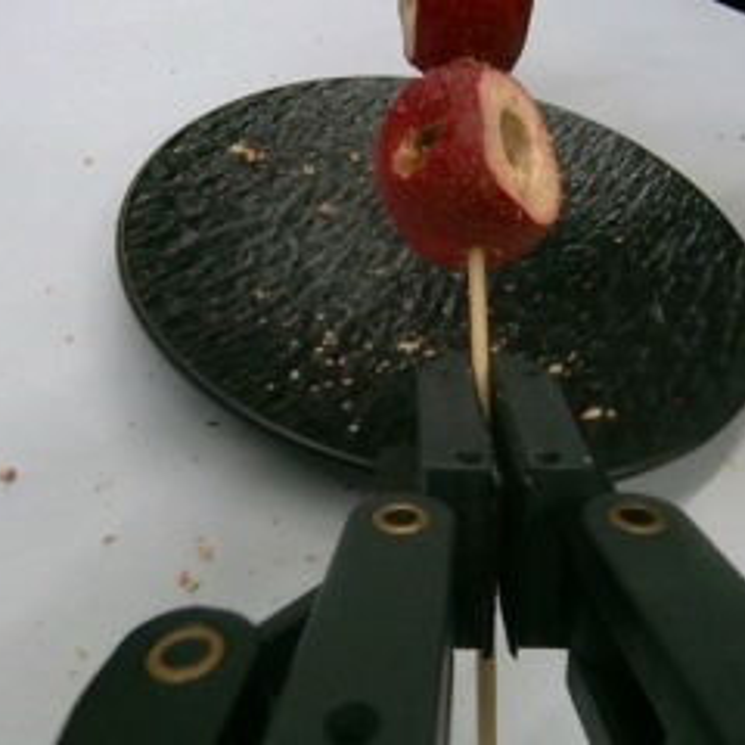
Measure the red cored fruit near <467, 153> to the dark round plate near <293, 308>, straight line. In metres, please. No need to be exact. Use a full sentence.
The 3D distance between the red cored fruit near <467, 153> and the dark round plate near <293, 308> comes to 0.12 metres.
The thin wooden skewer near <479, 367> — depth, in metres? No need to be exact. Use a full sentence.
The thin wooden skewer near <479, 367> lies at roughly 0.10 metres from the camera.
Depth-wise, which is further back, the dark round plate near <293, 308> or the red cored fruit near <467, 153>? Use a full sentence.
Of the dark round plate near <293, 308> and the red cored fruit near <467, 153>, the more distant from the viewpoint is the dark round plate.
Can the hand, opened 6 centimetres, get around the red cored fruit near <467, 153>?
Yep
